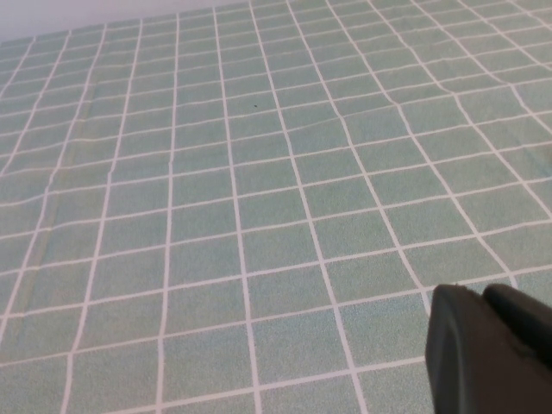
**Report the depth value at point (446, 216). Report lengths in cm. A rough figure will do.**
33 cm

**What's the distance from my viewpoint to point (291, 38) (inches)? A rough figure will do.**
23 in

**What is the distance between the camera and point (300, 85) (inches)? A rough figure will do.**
19 in

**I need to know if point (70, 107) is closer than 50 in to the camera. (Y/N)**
Y

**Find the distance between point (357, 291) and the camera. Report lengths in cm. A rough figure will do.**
29 cm

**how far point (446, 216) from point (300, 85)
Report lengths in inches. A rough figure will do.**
9 in

